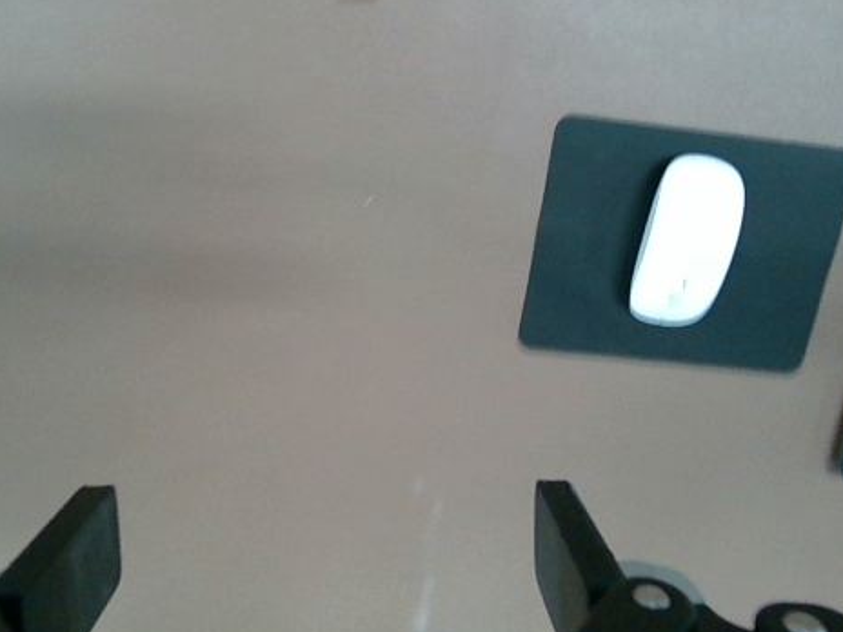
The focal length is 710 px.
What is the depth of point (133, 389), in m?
0.485
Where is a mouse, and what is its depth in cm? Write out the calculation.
Pixel: (698, 207)
Endpoints: (665, 326), (713, 157)
Apparent span = √((713 − 665)² + (326 − 157)²) = 176 px
Real span ≈ 11.6 cm
Depth = focal length × real span / apparent span = 710 × 11.6 / 176 = 46.8 cm
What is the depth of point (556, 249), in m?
0.470
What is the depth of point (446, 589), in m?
0.536
